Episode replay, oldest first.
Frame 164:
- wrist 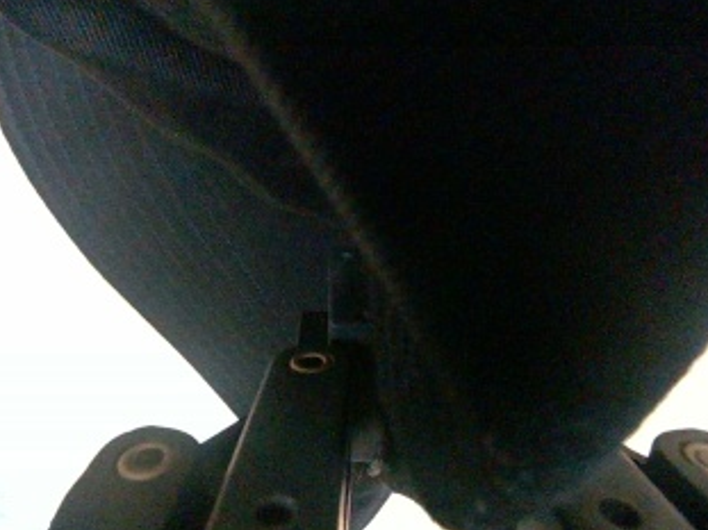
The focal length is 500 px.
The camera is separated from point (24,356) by 17.5 cm.
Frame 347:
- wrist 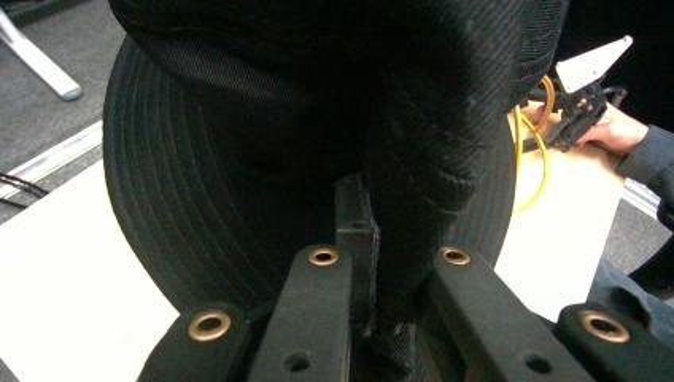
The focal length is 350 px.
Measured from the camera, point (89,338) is 35.0 cm away.
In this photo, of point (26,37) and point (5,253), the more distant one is point (26,37).
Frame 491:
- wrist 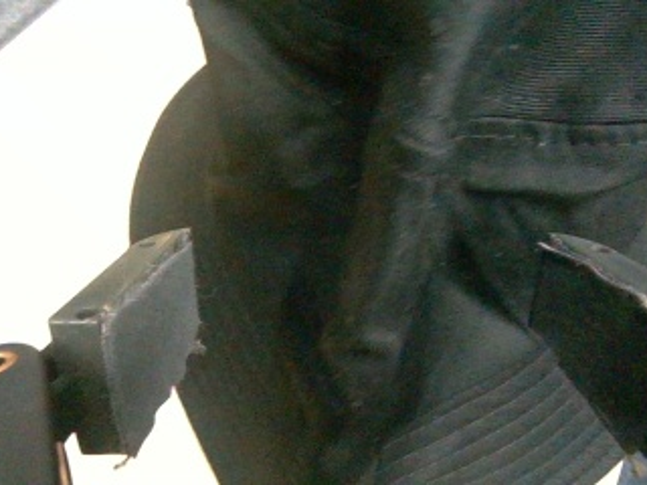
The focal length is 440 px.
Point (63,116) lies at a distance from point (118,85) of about 4.9 cm.
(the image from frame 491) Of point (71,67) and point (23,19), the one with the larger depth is point (23,19).
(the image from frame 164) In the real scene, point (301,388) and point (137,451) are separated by 2.4 cm, point to point.
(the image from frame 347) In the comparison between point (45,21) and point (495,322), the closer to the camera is point (495,322).
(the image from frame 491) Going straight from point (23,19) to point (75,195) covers 114.5 cm.
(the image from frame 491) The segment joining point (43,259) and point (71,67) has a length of 16.7 cm.
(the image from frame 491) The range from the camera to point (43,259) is 31.6 cm.
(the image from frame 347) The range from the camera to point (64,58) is 136.5 cm.
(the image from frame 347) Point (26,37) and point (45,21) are 16.7 cm apart.
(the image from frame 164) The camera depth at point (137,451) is 5.9 cm.
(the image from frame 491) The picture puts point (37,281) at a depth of 31.1 cm.
